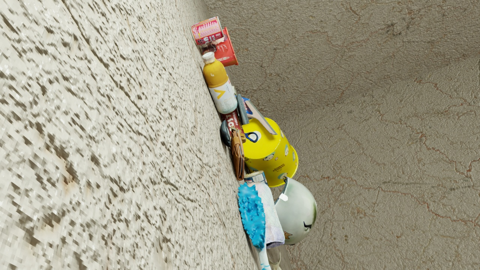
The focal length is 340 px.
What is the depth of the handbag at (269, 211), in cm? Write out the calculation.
Opposite edges: (257, 182), (277, 246)
Real size across the view ≈ 20.6 cm
Apparent size = sqrt((277 - 257)^2 + (246 - 182)^2) = 67 px
Depth = focal length * real size / apparent size = 340 * 20.6 / 67 = 104.5 cm
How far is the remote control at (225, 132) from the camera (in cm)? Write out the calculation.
Opposite edges: (223, 120), (229, 147)
Real size across the view ≈ 7.7 cm
Apparent size = sqrt((229 - 223)^2 + (147 - 120)^2) = 28 px
Depth = focal length * real size / apparent size = 340 * 7.7 / 28 = 93.5 cm
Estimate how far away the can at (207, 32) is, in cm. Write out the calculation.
Opposite edges: (193, 36), (221, 26)
Real size across the view ≈ 9.3 cm
Apparent size = sqrt((221 - 193)^2 + (36 - 26)^2) = 30 px
Depth = focal length * real size / apparent size = 340 * 9.3 / 30 = 105.4 cm
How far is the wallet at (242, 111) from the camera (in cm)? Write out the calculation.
Opposite edges: (238, 94), (246, 124)
Real size across the view ≈ 10.2 cm
Apparent size = sqrt((246 - 238)^2 + (124 - 94)^2) = 31 px
Depth = focal length * real size / apparent size = 340 * 10.2 / 31 = 111.9 cm
